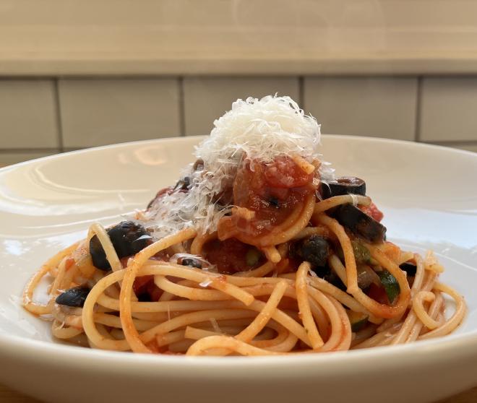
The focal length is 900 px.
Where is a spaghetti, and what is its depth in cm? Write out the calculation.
Position in the image: (247, 258)
Edge pixels: (30, 280), (431, 255)
Size in pixels = √((431 - 30)² + (280 - 255)²) = 402 px
Actual size ≈ 11.9 cm
Depth = focal length · actual size / size in pixels = 900 · 11.9 / 402 = 26.6 cm
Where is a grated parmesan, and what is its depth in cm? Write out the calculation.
Position in the image: (228, 154)
Edge pixels: (149, 228), (298, 108)
Size in pixels = √((298 - 149)² + (228 - 108)²) = 191 px
Actual size ≈ 5.9 cm
Depth = focal length · actual size / size in pixels = 900 · 5.9 / 191 = 27.8 cm
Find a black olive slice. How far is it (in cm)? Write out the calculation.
Position in the image: (121, 243)
Edge pixels: (91, 258), (145, 230)
Size in pixels = √((145 - 91)² + (258 - 230)²) = 61 px
Actual size ≈ 1.8 cm
Depth = focal length · actual size / size in pixels = 900 · 1.8 / 61 = 26.6 cm
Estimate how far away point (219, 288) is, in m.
0.253
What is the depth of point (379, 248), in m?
0.270
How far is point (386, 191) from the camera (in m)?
0.359
